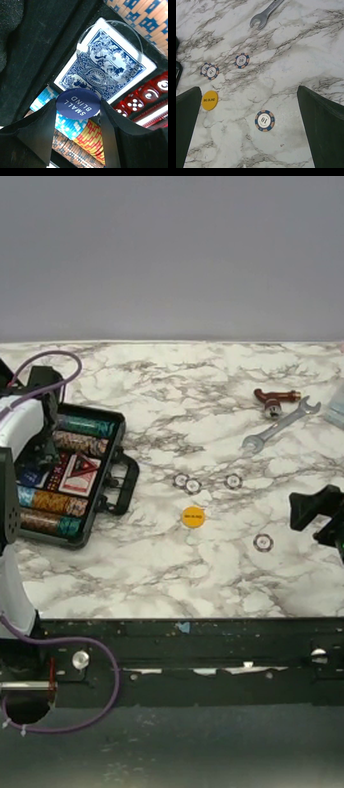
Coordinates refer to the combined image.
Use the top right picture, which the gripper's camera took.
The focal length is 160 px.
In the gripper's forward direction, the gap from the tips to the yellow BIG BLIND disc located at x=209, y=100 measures 4.5 inches.
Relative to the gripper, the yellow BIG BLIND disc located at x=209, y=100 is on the left.
